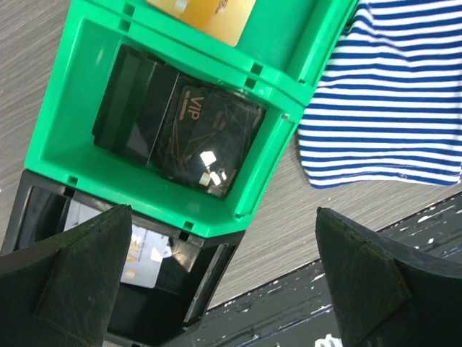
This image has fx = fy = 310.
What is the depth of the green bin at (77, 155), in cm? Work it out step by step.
Physical size ≈ 17.9 cm
Edges: (52, 73), (278, 160)
Size in pixels = √((278 − 52)² + (160 − 73)²) = 242 px
Distance from the camera = focal length × physical size / size in pixels = 310 × 17.9 / 242 = 22.9 cm
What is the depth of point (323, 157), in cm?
29.2
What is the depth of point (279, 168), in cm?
30.7
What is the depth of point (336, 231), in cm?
12.1
